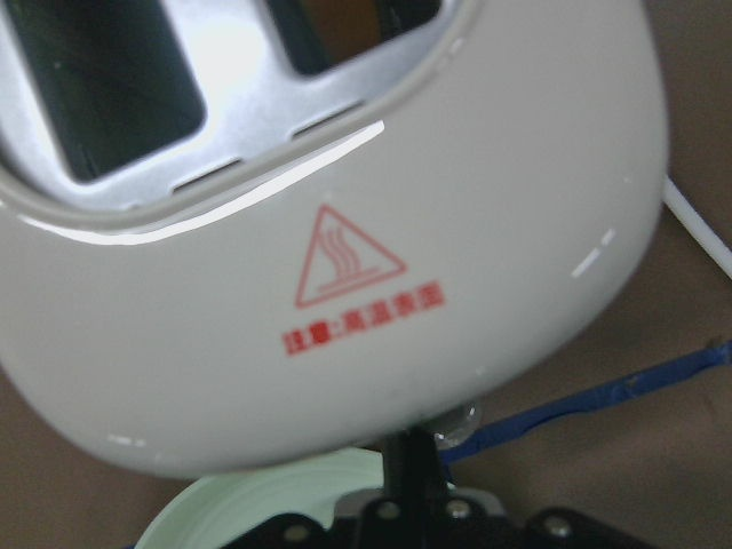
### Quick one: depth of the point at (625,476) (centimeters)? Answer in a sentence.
Measured from the camera, the point at (625,476) is 22.7cm away.

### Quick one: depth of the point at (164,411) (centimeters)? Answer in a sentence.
Measured from the camera, the point at (164,411) is 8.7cm away.

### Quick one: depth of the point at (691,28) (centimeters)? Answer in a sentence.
Measured from the camera, the point at (691,28) is 21.9cm away.

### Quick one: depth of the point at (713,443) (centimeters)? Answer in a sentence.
Measured from the camera, the point at (713,443) is 22.3cm away.

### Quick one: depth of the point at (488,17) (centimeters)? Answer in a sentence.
Measured from the camera, the point at (488,17) is 7.9cm away.

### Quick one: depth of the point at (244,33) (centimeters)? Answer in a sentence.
Measured from the camera, the point at (244,33) is 8.5cm away.

